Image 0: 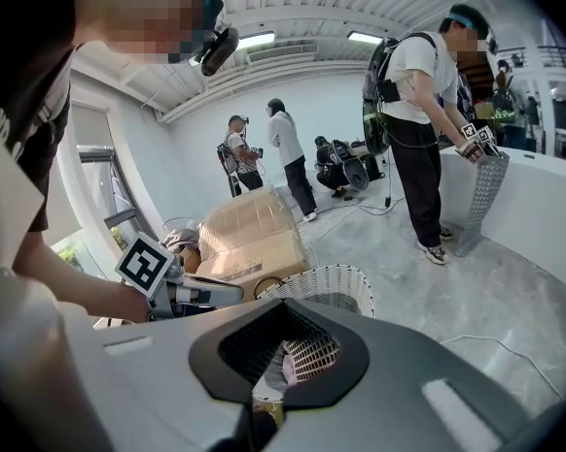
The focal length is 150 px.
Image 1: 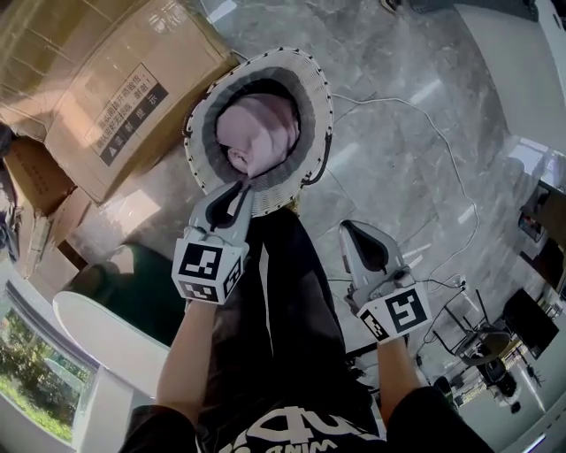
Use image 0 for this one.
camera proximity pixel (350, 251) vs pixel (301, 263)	Pixel (301, 263).
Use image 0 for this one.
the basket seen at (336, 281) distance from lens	0.52m.
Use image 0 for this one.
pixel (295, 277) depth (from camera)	0.52m.
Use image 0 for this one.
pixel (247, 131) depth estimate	2.61m.
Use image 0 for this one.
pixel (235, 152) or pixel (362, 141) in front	Pixel (235, 152).
